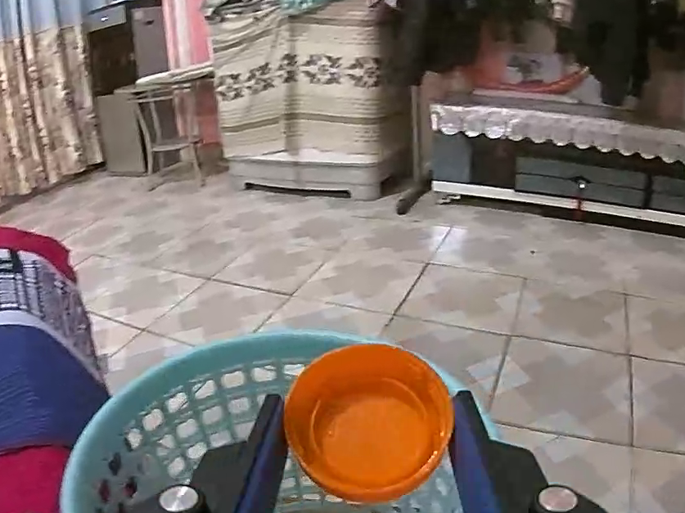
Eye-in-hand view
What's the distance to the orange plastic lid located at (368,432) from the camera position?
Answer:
Roughly 11.9 cm.
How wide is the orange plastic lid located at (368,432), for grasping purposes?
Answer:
Around 4.0 cm across.
